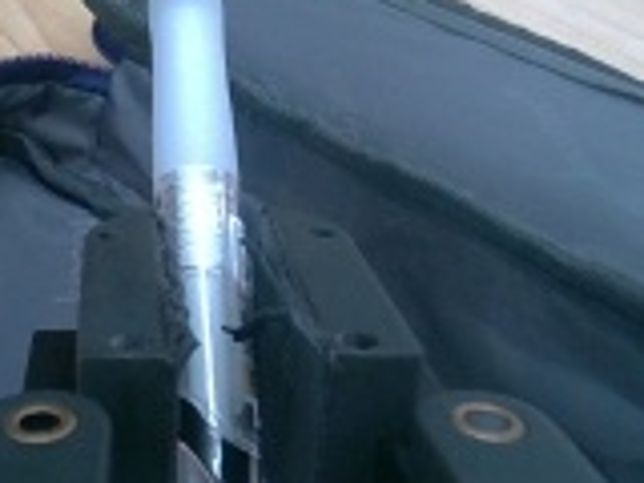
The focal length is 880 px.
Tell me how far into the scene point (54, 10) sits, measured from the camera.
Options: 51 centimeters | 8 centimeters | 28 centimeters | 15 centimeters
Answer: 28 centimeters
Which one is more distant from the lens: point (529, 86) or point (388, 219)?
Options: point (529, 86) | point (388, 219)
Answer: point (529, 86)
Am I right that point (352, 2) is closer to the camera than point (456, 271), or not?
Options: Yes | No
Answer: No
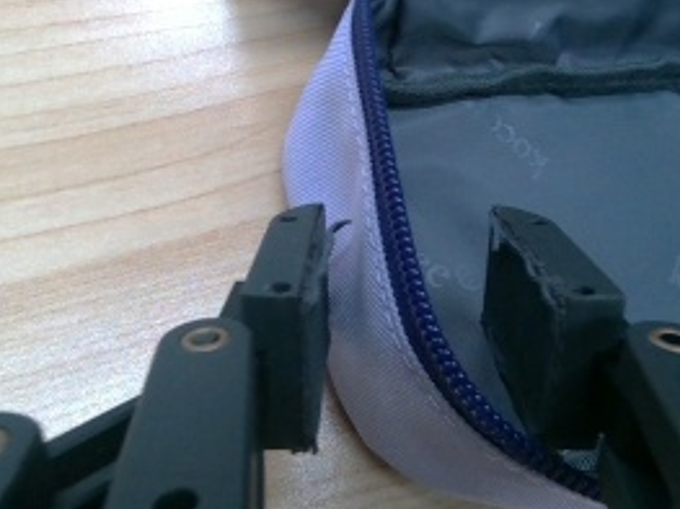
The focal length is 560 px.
Tell me how far into the scene point (358, 432) sits, measured from the camera.
Options: 22 centimeters | 11 centimeters
Answer: 11 centimeters
Which one is more distant from the lens: point (663, 133) or point (153, 238)?
Options: point (153, 238) | point (663, 133)
Answer: point (663, 133)
Am I right that point (673, 50) is closer to the camera than point (156, 102), or not?
Options: Yes | No
Answer: No
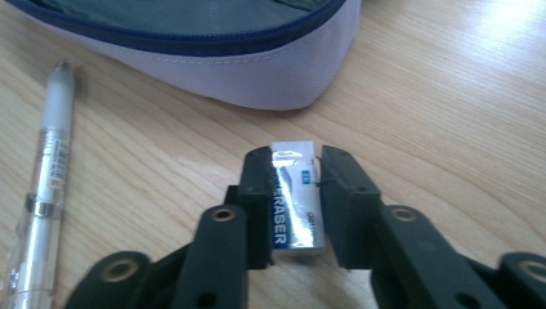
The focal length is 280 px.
Tell me how far into the scene point (317, 104) sits, measured from the camera.
Options: 1 centimeter | 14 centimeters | 7 centimeters | 3 centimeters
Answer: 14 centimeters
Which one is more distant from the lens: point (544, 222) or point (85, 146)?
Options: point (85, 146) | point (544, 222)
Answer: point (85, 146)
Am I right that point (459, 25) is closer to the camera than point (236, 53), or not?
Options: No | Yes
Answer: No
